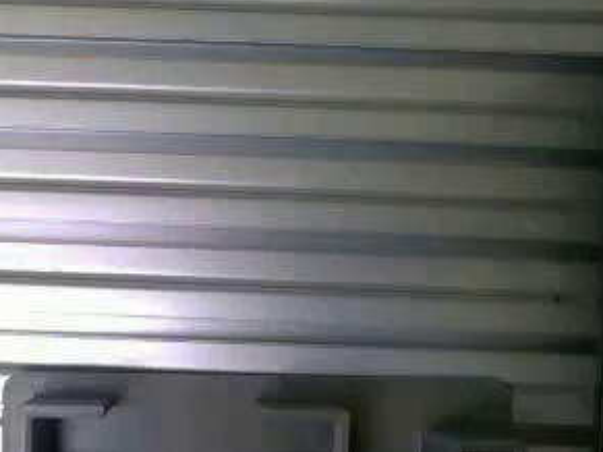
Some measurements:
How far back from the lens is the spot at (x=117, y=280)? Answer: ~347 mm.
Tell me how far into the scene the spot at (x=587, y=235) sits, measured from the camera. Answer: ~377 mm.
I need to know if the spot at (x=15, y=307) is closer than 200 mm to the camera. Answer: Nope.
Need depth of the spot at (x=550, y=158) from the camera. Answer: ~378 mm.
